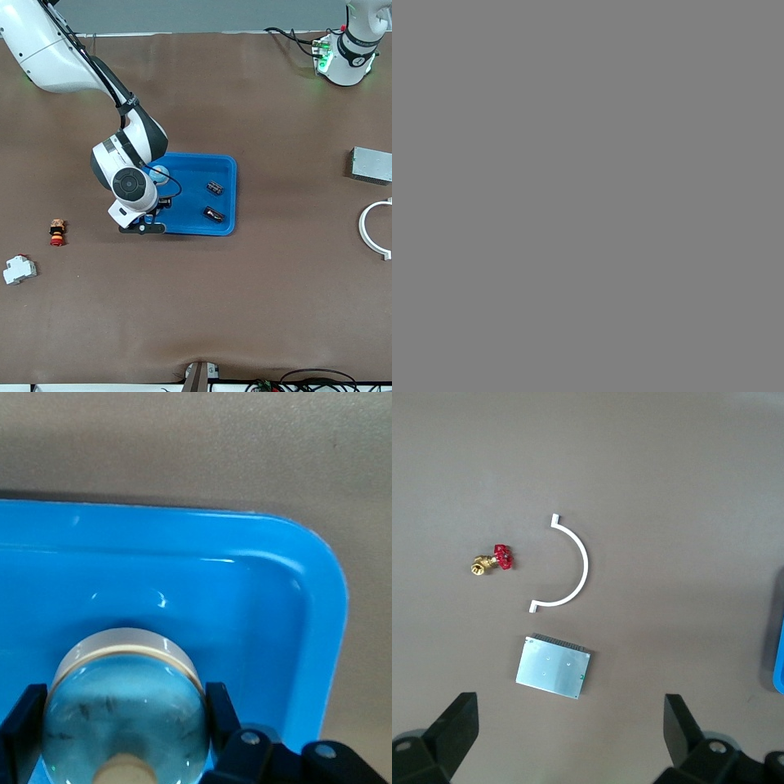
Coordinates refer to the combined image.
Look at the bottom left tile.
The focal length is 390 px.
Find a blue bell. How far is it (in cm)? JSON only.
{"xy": [126, 712], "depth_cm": 12.0}
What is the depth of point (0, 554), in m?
0.155
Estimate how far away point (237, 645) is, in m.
0.169
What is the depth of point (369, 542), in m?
0.160
